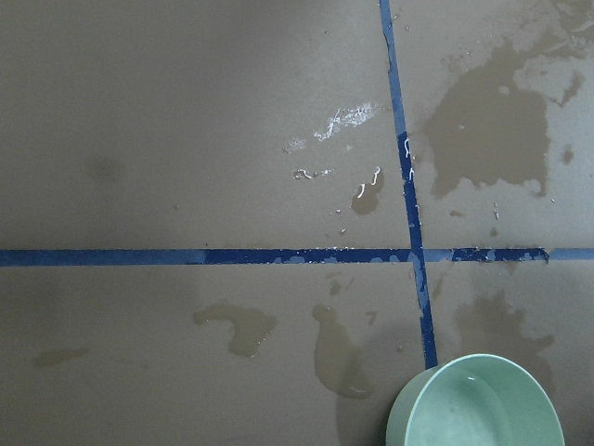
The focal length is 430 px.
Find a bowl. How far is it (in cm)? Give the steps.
Pixel: (473, 400)
Edge pixels: (396, 400), (548, 400)
Size in pixels = 548 - 396 = 152 px
True size ≈ 10.2 cm
Depth = focal length · true size / size in pixels = 430 · 10.2 / 152 = 28.9 cm
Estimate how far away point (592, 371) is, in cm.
35.1
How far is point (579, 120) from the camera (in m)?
0.41
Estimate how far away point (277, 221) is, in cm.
30.2
